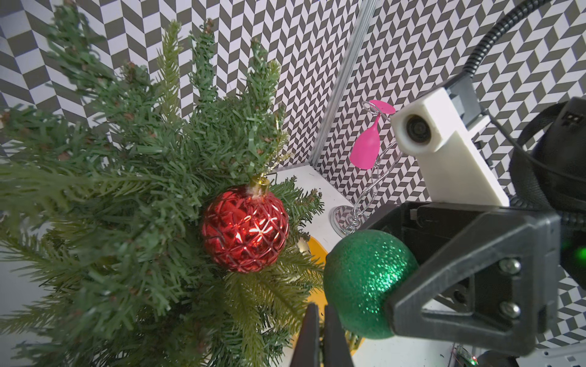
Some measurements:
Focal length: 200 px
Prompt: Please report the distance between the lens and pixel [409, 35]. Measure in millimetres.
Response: 571 millimetres

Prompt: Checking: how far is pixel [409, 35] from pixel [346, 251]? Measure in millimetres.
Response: 690 millimetres

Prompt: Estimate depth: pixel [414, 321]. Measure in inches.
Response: 3.7 inches

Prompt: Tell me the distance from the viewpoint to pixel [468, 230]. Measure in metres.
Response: 0.106 metres

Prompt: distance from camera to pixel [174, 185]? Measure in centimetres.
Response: 11.3 centimetres

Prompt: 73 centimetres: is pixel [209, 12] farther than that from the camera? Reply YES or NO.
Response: NO

